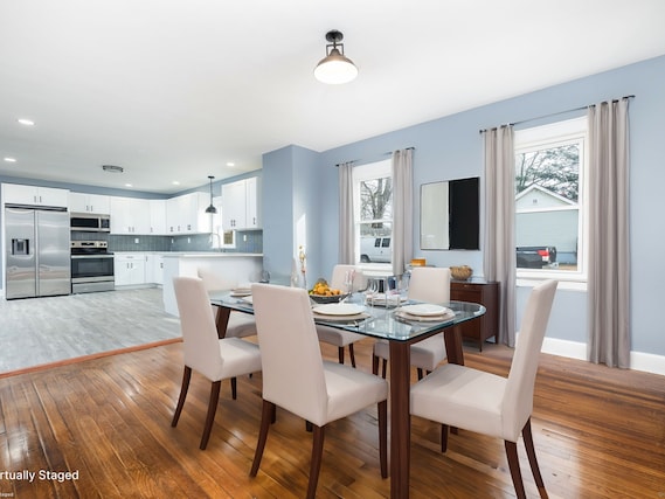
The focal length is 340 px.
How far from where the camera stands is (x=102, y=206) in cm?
824

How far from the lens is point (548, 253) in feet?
11.3

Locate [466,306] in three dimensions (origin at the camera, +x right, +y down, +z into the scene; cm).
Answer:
(81, 35, 201)

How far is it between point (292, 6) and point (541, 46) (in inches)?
74.9

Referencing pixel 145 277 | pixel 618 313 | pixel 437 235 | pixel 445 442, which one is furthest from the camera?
pixel 145 277

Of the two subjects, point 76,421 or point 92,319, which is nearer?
point 76,421

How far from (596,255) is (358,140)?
3256 mm

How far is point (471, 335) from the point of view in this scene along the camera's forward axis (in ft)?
11.4

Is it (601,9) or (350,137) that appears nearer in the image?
(601,9)

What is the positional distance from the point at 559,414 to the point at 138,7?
370 cm

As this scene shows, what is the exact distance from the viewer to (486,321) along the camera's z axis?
344 cm

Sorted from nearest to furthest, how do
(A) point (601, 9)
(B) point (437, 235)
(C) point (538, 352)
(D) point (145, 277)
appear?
(C) point (538, 352)
(A) point (601, 9)
(B) point (437, 235)
(D) point (145, 277)

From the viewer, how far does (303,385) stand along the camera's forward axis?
4.75 ft

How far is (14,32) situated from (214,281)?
2.24 metres

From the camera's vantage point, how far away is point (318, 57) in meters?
2.73

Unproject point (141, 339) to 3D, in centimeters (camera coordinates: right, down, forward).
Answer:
(-223, 106, 406)

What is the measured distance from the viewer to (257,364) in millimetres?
2071

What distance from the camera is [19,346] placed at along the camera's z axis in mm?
3791

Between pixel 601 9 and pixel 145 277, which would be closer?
pixel 601 9

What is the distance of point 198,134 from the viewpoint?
4.64m

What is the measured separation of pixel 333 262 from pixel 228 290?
2482 mm

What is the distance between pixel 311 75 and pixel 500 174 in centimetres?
216

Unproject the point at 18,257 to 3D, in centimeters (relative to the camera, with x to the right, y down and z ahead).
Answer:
(-622, 16, 696)
